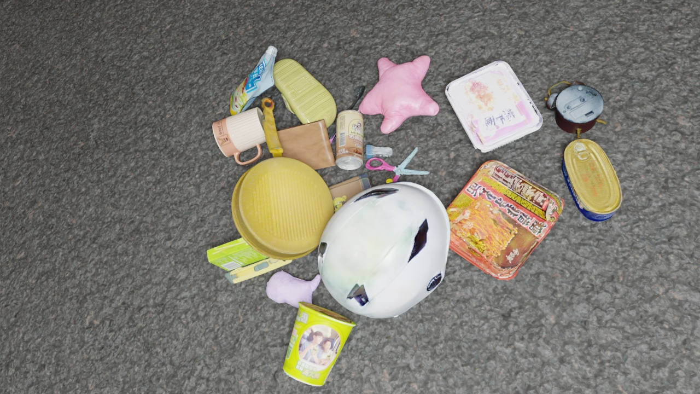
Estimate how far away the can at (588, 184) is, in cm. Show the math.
Edges: (572, 141), (610, 217)
True size ~ 15.3 cm
Size in the image = sqrt((610 - 572)**2 + (217 - 141)**2) = 85 px
Focal length ~ 500 px
Depth = focal length * true size / size in the image = 500 * 15.3 / 85 = 90.0 cm
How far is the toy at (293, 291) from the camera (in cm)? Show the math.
Edges: (266, 283), (316, 288)
True size ~ 9.8 cm
Size in the image = sqrt((316 - 266)**2 + (288 - 283)**2) = 50 px
Depth = focal length * true size / size in the image = 500 * 9.8 / 50 = 98.0 cm
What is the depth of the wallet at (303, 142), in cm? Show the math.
Edges: (282, 155), (330, 143)
True size ~ 10.5 cm
Size in the image = sqrt((330 - 282)**2 + (155 - 143)**2) = 49 px
Depth = focal length * true size / size in the image = 500 * 10.5 / 49 = 107.1 cm
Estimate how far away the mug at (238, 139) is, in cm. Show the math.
Edges: (212, 132), (263, 115)
True size ~ 11.9 cm
Size in the image = sqrt((263 - 212)**2 + (132 - 115)**2) = 54 px
Depth = focal length * true size / size in the image = 500 * 11.9 / 54 = 110.2 cm
